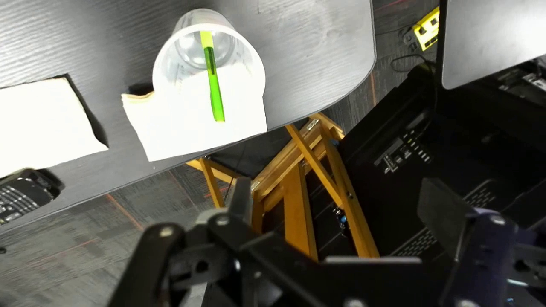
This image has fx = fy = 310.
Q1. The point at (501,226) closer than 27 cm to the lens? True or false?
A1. true

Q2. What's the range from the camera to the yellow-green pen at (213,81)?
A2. 30 cm

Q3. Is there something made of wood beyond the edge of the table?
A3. Yes, a wooden frame.

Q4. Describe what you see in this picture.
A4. A dark tabletop holds a clear plastic cup, a green pen or marker, white cloths or papers, and part of a black device with buttons. Beyond the table edge there is a wooden frame, black equipment and a grey floor. Dark gripper parts show along the bottom of the view.

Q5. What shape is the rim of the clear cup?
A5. The rim of the cup is round.

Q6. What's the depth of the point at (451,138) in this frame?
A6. 85 cm

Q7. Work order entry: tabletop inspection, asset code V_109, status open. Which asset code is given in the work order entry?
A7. The asset code is V_109.

